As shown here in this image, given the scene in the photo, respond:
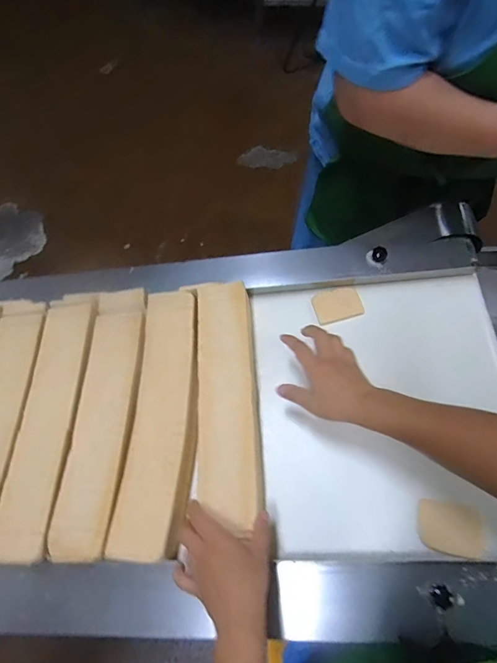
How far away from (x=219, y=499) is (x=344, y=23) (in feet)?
1.944

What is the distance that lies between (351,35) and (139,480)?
1.981 feet

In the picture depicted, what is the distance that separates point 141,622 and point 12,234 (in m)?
2.089

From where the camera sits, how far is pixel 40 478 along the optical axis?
1.803ft

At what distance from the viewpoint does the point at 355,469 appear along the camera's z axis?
0.564m

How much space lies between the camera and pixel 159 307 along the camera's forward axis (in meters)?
0.636

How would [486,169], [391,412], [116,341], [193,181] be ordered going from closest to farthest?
[391,412], [116,341], [486,169], [193,181]

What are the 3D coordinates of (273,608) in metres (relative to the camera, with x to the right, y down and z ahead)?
(0.031, 0.338, 0.494)

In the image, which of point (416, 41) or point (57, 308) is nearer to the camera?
point (416, 41)

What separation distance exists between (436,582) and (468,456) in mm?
194

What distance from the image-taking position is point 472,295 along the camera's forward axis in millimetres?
627

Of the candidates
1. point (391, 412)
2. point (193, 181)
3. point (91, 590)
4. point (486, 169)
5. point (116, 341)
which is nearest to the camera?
point (391, 412)

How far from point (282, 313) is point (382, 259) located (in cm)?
18.9

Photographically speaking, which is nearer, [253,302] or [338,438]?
[338,438]

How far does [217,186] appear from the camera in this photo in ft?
6.950

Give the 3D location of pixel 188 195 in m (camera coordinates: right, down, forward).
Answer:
(-0.324, -0.729, 2.171)

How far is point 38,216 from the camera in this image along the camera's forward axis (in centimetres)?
213.7

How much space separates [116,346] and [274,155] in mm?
1882

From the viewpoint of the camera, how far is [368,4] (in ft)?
1.458

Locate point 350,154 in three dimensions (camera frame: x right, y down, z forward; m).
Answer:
(0.178, -0.310, 0.709)

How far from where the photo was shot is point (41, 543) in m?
0.514

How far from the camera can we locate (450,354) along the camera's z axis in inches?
24.26

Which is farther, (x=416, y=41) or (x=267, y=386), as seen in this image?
(x=267, y=386)
